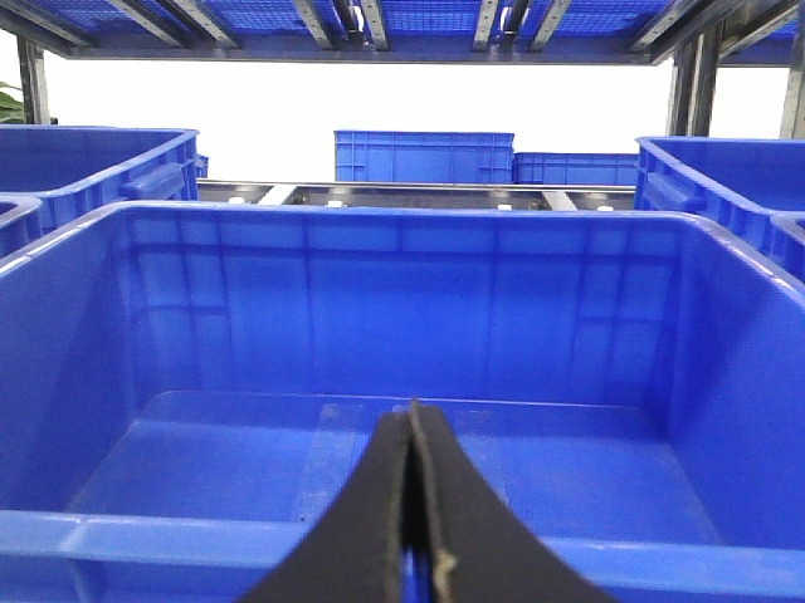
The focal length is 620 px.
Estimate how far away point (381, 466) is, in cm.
9.1
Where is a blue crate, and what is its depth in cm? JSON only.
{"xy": [448, 157], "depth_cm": 150.3}
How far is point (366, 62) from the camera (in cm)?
207.9
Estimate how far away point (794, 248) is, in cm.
41.6
